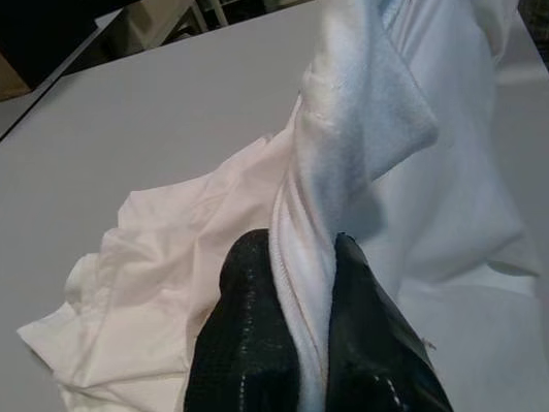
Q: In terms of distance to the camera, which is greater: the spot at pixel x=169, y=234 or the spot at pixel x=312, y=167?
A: The spot at pixel x=169, y=234 is further.
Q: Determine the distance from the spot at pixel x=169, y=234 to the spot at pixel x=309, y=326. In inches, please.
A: Just about 11.5 inches.
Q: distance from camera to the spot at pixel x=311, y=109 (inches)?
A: It's 2.8 inches away.
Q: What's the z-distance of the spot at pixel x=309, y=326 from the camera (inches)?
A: The depth is 2.4 inches.
